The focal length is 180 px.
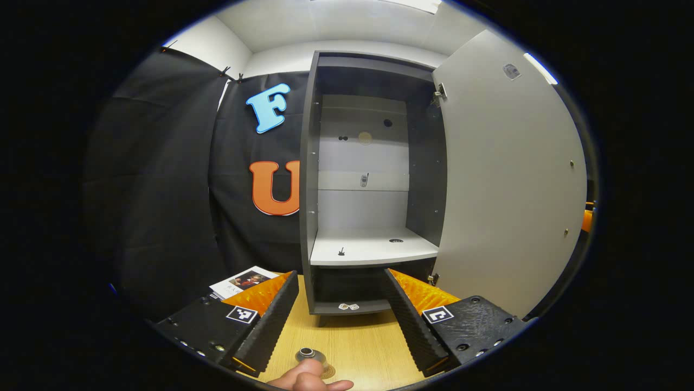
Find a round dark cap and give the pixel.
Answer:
(306, 352)

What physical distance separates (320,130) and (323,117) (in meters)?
0.072

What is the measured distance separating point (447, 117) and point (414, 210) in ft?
1.214

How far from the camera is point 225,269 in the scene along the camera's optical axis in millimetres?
733

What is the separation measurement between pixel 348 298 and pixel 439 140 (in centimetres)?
58.8

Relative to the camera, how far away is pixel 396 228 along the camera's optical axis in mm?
623

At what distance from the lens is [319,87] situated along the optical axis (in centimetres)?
43.0

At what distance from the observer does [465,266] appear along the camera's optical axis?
0.282m

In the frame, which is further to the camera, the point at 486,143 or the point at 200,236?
the point at 200,236

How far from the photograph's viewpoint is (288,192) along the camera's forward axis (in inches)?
30.54

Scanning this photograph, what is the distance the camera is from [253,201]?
764 millimetres

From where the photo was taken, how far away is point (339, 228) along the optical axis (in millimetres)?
619

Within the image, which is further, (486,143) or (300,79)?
(300,79)

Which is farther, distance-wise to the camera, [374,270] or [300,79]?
[300,79]

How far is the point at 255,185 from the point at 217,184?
0.231m

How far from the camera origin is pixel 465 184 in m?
0.316

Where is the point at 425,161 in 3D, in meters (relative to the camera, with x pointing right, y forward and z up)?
(0.259, 0.503, 0.130)

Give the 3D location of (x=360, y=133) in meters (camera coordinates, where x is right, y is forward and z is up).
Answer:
(0.058, 0.604, 0.265)

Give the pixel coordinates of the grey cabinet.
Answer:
(309, 179)
